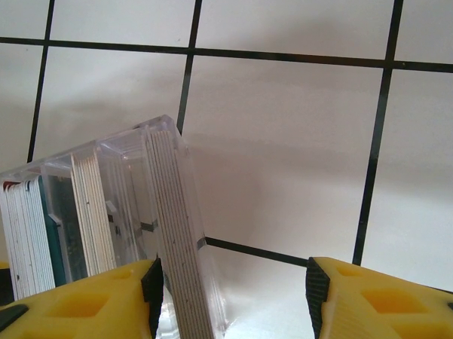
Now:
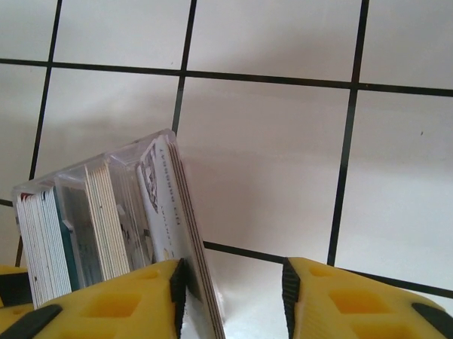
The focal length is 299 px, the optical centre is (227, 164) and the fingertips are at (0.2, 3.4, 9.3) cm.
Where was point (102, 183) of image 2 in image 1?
[90, 175]
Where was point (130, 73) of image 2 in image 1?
[131, 51]
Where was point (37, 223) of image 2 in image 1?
[20, 216]
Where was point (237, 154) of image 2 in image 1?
[249, 143]
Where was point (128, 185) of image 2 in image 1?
[123, 176]
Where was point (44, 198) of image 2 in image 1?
[28, 188]
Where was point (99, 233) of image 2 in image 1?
[84, 230]
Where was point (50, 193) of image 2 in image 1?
[34, 183]
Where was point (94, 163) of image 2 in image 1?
[84, 152]
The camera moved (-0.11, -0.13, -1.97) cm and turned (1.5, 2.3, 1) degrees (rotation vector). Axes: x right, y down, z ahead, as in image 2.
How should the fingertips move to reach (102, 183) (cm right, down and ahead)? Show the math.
Same point in image 1: (90, 175)
Lens distortion: small
Corrected for the turn = (90, 175) rotated by (-1.5, -2.3, -1) degrees = (75, 186)
Shift in x = 75 - 102 = -27 px
Pixels from centre = 75 - 227 = -152 px
Depth = (focal length * move right - pixels from centre * move ahead) / shift = (299 * (-0.11) - (-152) * (-1.97)) / (-27) = (-32.89 - 299.44) / (-27) = -332.33 / (-27) = 12.3 cm
Right of the camera = (x - centre x) * depth / focal length = (102 - 227) * 12.3 / 299 = -5.1 cm
Down from the camera = (y - centre y) * depth / focal length = (183 - 164) * 12.3 / 299 = 0.8 cm
From the fingertips = (right, down, depth) - fingertips = (-5.1, 0.8, 12.3) - (0.2, 3.4, 9.3) = (-5.3, -2.6, 3.0) cm
Between the fingers? no
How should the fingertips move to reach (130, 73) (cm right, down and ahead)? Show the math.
Same point in image 1: (131, 51)
Lens distortion: small
Corrected for the turn = (131, 51) rotated by (-1.5, -2.3, -1) degrees = (117, 60)
Shift in x = 117 - 130 = -13 px
Pixels from centre = 117 - 227 = -110 px
Depth = (focal length * move right - pixels from centre * move ahead) / shift = (299 * (-0.11) - (-110) * (-1.97)) / (-13) = (-32.89 - 216.7) / (-13) = -249.59 / (-13) = 19.2 cm
Right of the camera = (x - centre x) * depth / focal length = (130 - 227) * 19.2 / 299 = -6.2 cm
Down from the camera = (y - centre y) * depth / focal length = (73 - 164) * 19.2 / 299 = -5.8 cm
From the fingertips = (right, down, depth) - fingertips = (-6.2, -5.8, 19.2) - (0.2, 3.4, 9.3) = (-6.4, -9.2, 9.9) cm
Between the fingers? no
